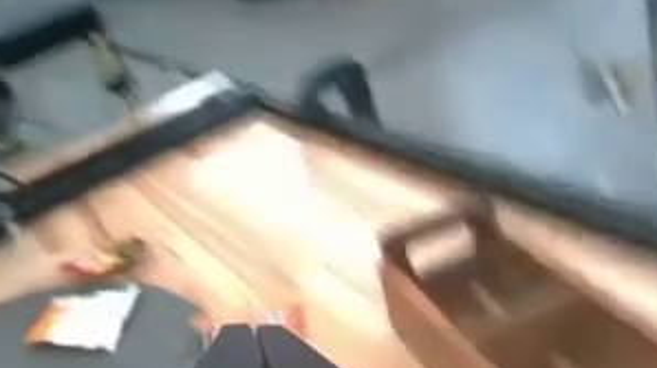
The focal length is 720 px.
The spot at 437,58 lies at roughly 327.6 centimeters from the camera.
Looking through the camera, the spot at 375,322 is about 45.6 centimeters away.
distance from the spot at 589,98 to the spot at 104,184 is roughly 213.1 centimeters
Checking the spot at 104,184 against the spot at 329,23, the farther from the camera turns out to be the spot at 329,23.
Measured from the camera, the spot at 589,98 is 257.5 centimeters away.
The z-distance from the camera to the spot at 254,89 is 85.0 centimeters.
